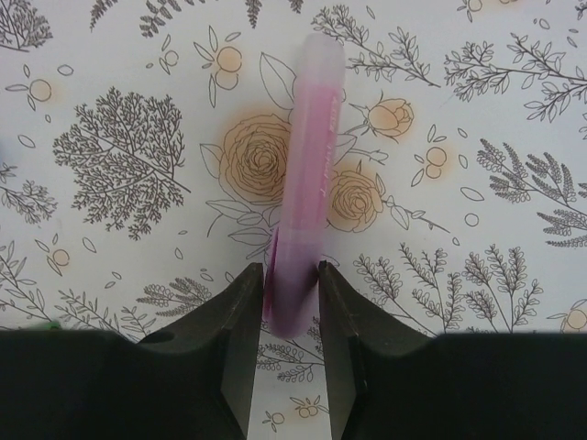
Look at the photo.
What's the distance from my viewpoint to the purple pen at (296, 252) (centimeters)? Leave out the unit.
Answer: 14.0
